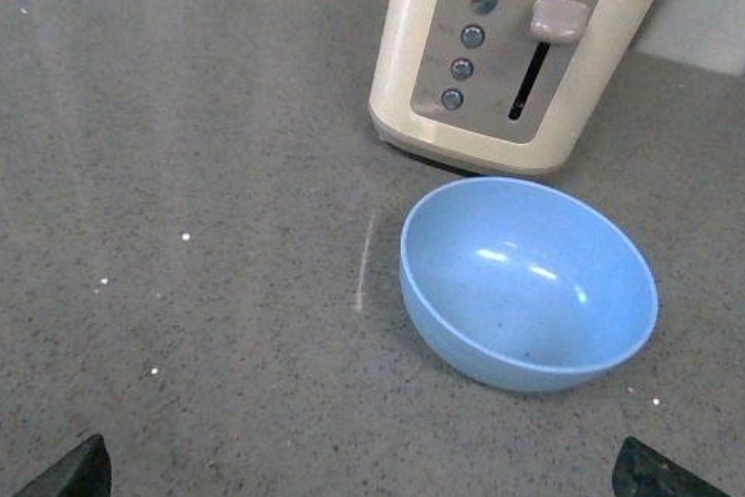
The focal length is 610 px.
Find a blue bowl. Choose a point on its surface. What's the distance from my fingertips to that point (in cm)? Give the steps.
Where the fingertips would meet: pixel (352, 458), depth ≈ 10.2 cm
Blue bowl: pixel (530, 291), depth ≈ 36.3 cm
Forward = object depth - fingertip depth = 36.3 - 10.2 = 26.1 cm
Right of the fingertips ≈ 12.8 cm
Down from the fingertips ≈ -4.5 cm
Straight-line distance = sqrt(forward^2 + right^2 + down^2) = sqrt(26.1^2 + 12.8^2 + (-4.5)^2) = 29.4 cm
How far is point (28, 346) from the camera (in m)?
0.318
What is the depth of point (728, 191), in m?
0.468
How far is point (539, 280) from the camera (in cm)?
36.5
